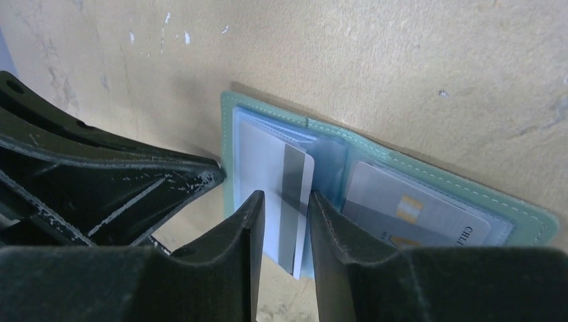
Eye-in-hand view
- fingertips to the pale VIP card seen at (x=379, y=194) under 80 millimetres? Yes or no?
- yes
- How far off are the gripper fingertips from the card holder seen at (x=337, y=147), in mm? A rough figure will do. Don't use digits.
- thirty-seven millimetres
